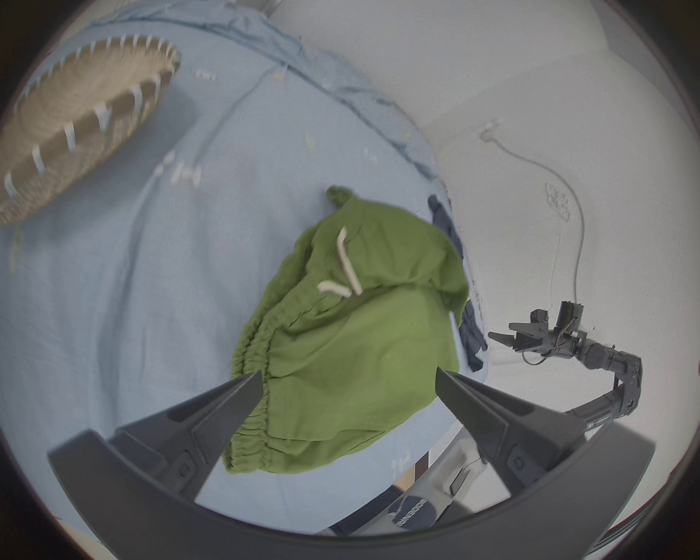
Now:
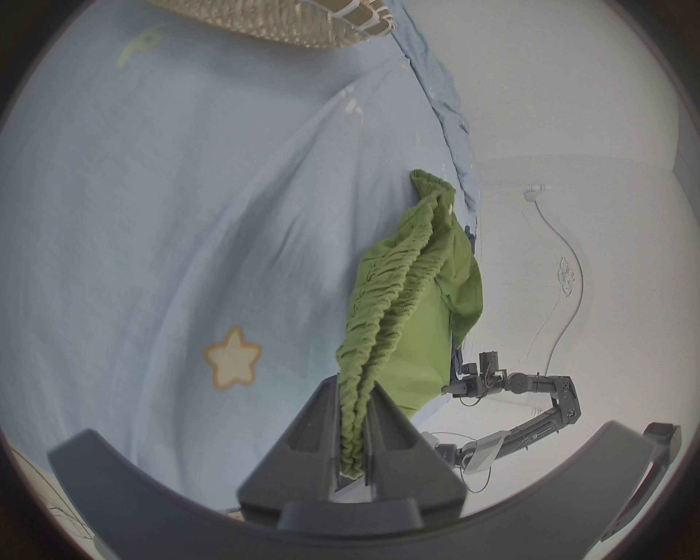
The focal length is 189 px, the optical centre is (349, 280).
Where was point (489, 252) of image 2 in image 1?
[470, 210]
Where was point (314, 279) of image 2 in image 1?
[186, 371]
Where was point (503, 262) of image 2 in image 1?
[488, 214]
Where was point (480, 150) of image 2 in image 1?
[420, 115]
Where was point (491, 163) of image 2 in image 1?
[436, 123]
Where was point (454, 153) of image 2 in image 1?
[381, 131]
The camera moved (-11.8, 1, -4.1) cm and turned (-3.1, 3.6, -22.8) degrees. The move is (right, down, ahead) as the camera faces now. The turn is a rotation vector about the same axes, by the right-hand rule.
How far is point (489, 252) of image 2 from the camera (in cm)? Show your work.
In image 1: (470, 210)
Lens distortion: too large to triangulate
Estimated depth ≈ 99.2 cm
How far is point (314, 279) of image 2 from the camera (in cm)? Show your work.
In image 1: (186, 371)
Lens distortion: too large to triangulate
Estimated depth ≈ 13.9 cm
